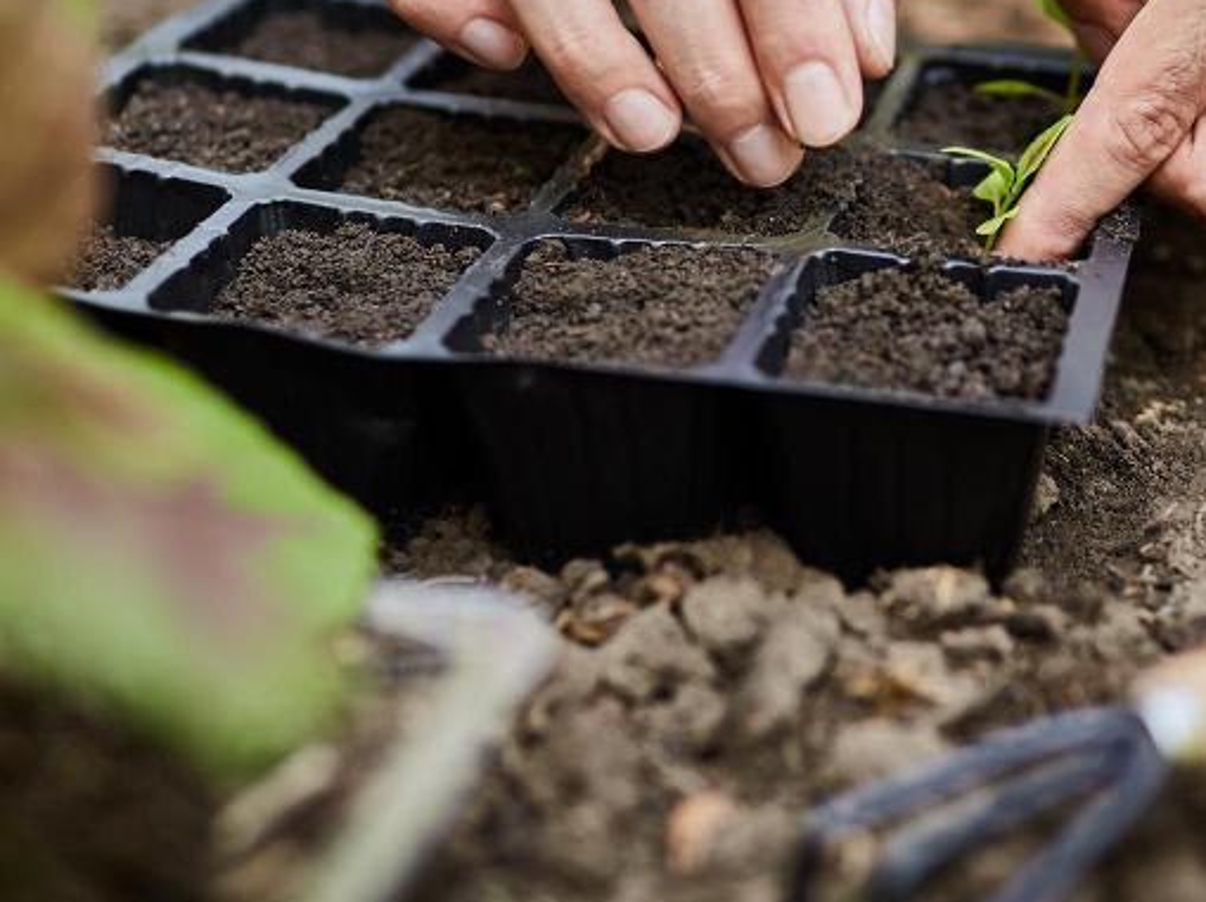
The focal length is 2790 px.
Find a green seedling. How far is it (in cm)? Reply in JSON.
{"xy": [1010, 176], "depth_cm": 45.6}
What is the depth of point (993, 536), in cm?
40.5
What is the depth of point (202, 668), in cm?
31.3
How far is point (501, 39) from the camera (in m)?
0.453
